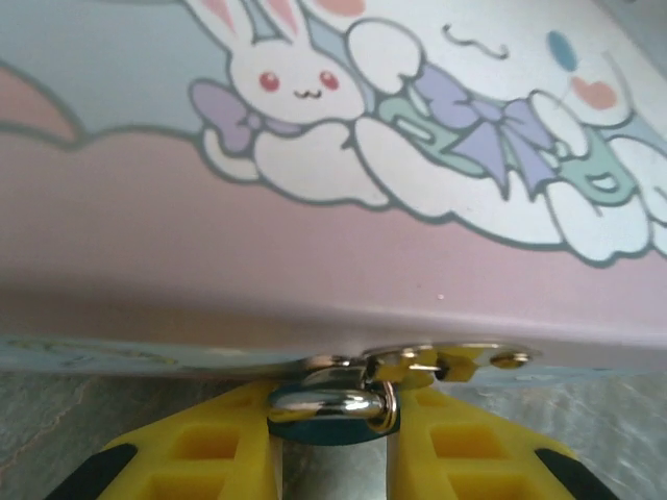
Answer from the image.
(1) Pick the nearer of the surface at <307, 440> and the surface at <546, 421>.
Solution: Between the surface at <307, 440> and the surface at <546, 421>, the one that comes first in depth is the surface at <307, 440>.
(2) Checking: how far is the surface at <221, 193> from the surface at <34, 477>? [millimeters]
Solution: distance from the surface at <221, 193> to the surface at <34, 477> is roughly 87 mm
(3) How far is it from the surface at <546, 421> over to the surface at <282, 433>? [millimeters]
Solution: The surface at <282, 433> lies at a distance from the surface at <546, 421> of about 105 mm.
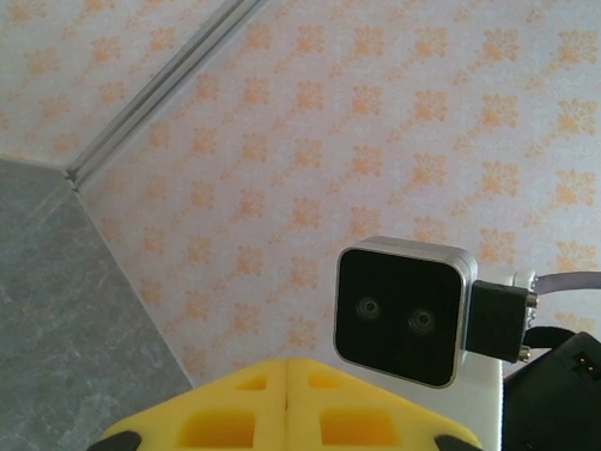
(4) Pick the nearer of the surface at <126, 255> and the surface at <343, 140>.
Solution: Between the surface at <126, 255> and the surface at <343, 140>, the one that comes first in depth is the surface at <343, 140>.
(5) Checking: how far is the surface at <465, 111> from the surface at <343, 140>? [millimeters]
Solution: distance from the surface at <465, 111> to the surface at <343, 140> is roughly 181 mm
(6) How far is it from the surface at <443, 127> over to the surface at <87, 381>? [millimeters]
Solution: The surface at <87, 381> lies at a distance from the surface at <443, 127> of about 579 mm.
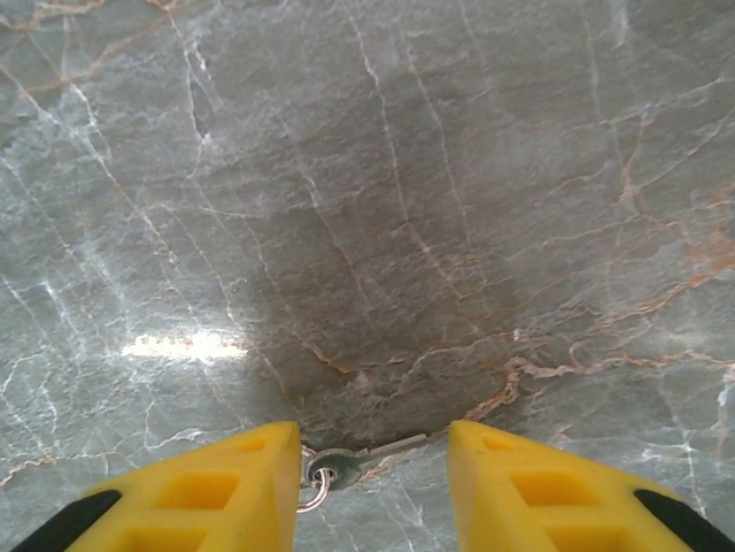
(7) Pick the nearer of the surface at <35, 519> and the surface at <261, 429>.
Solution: Between the surface at <35, 519> and the surface at <261, 429>, the one that comes first in depth is the surface at <261, 429>.
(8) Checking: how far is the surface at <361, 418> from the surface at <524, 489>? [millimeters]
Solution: distance from the surface at <361, 418> to the surface at <524, 489> is roughly 41 mm
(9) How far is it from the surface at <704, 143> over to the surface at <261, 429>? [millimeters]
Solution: The surface at <261, 429> lies at a distance from the surface at <704, 143> of about 100 mm.
